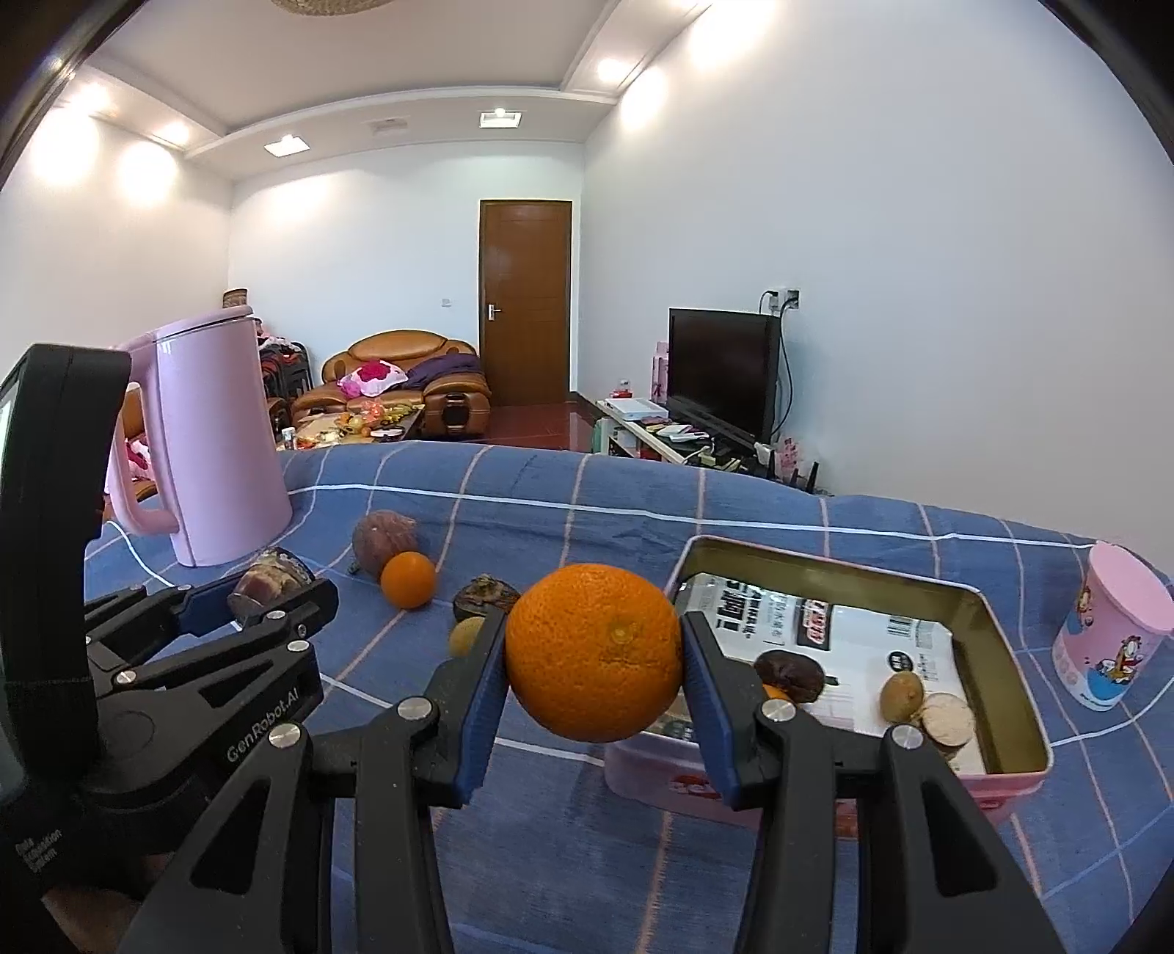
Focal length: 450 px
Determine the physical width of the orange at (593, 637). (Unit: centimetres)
Roughly 4.1 cm.

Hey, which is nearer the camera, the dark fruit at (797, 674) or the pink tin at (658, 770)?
The pink tin is nearer.

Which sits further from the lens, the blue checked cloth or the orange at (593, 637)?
The blue checked cloth is deeper.

